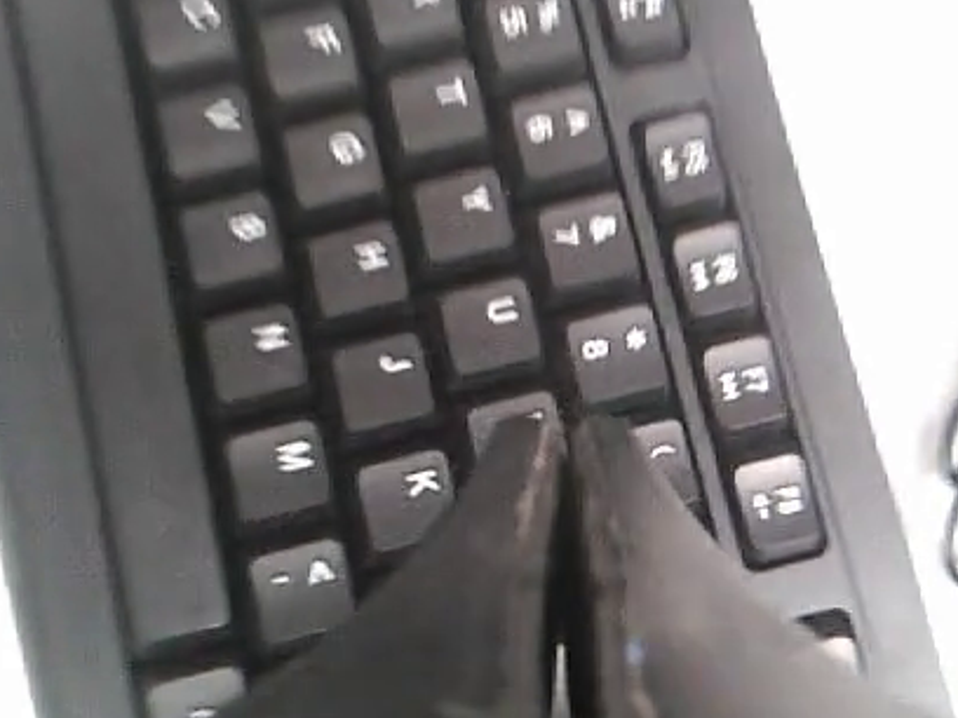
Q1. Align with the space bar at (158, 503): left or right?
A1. Left.

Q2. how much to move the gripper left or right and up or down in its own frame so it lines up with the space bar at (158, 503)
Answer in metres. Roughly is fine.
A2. Left 0.06 m, down 0.03 m.

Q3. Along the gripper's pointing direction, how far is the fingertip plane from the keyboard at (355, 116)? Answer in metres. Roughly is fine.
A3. About 0.09 m.

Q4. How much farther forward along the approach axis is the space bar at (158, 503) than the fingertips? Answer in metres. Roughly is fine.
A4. About 0.06 m.

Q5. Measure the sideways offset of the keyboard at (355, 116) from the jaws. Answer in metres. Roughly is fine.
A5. Left 0.03 m.

